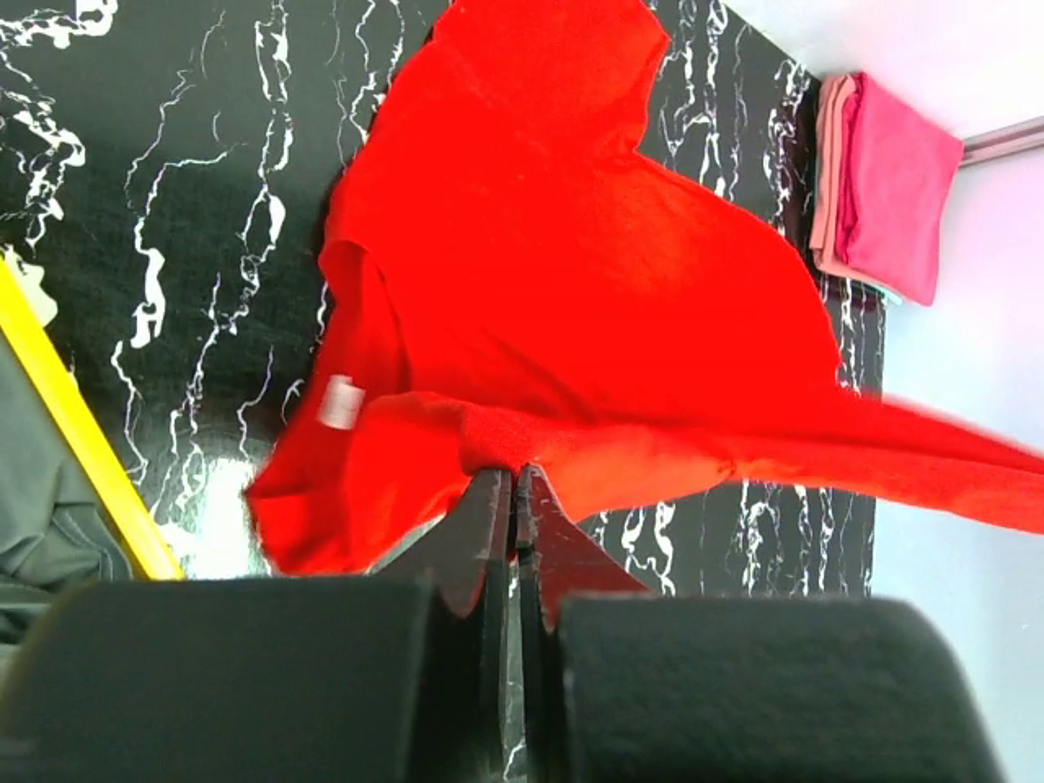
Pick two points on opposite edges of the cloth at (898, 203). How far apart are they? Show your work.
Actual size ≈ 21.3 cm
Edges: (890, 287), (909, 107)
Apparent size = sqrt((909 - 890)^2 + (287 - 107)^2) = 181 px
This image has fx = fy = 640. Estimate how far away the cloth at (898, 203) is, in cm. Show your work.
Depth = focal length * actual size / apparent size = 640 * 21.3 / 181 = 75.3 cm
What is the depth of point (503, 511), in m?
0.112
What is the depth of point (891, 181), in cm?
72.1
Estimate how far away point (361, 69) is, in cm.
40.2
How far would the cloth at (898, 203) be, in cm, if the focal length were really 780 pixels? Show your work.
Depth = focal length * actual size / apparent size = 780 * 21.3 / 181 = 91.8 cm
